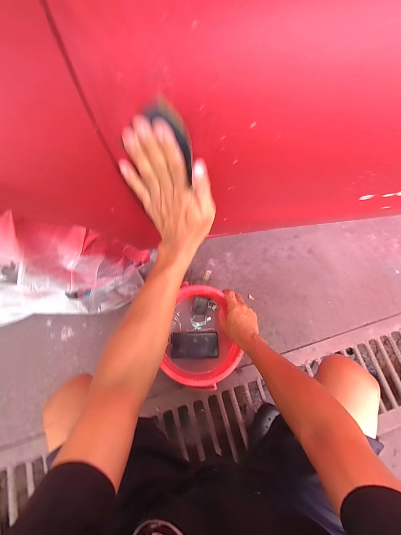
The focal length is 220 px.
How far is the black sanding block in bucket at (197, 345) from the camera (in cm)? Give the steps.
Opposite edges: (170, 346), (218, 345)
True size ≈ 13.5 cm
Apparent size = sqrt((218 - 170)^2 + (346 - 345)^2) = 48 px
Distance = focal length * true size / apparent size = 220 * 13.5 / 48 = 61.9 cm
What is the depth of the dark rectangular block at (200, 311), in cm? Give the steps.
Opposite edges: (201, 297), (197, 322)
True size ≈ 7.5 cm
Apparent size = sqrt((201 - 197)^2 + (322 - 297)^2) = 25 px
Distance = focal length * true size / apparent size = 220 * 7.5 / 25 = 66.0 cm
